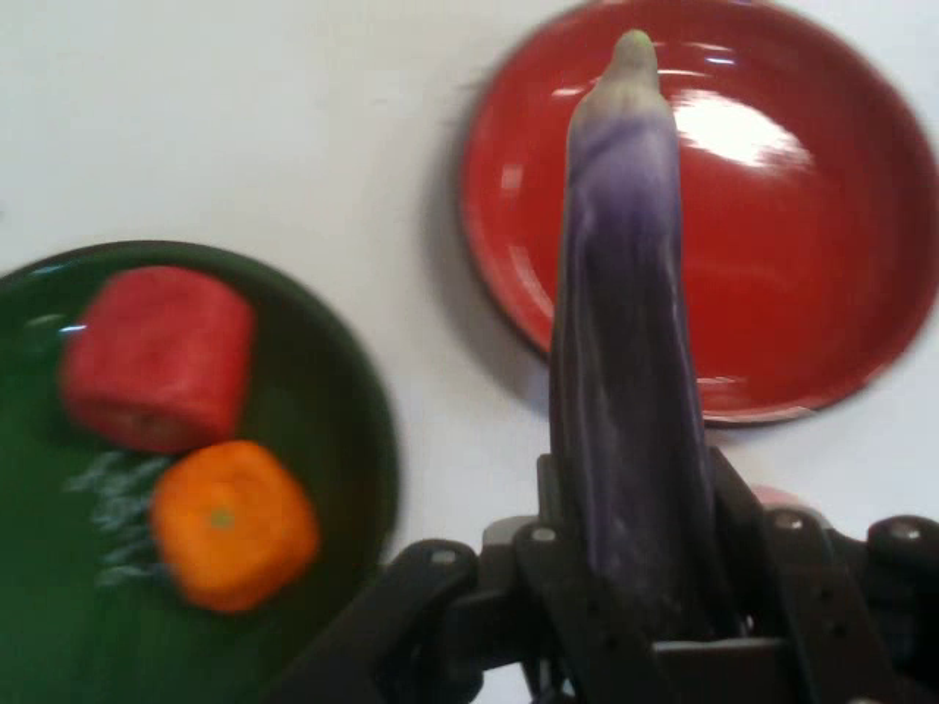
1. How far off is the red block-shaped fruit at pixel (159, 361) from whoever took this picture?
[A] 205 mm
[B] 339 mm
B
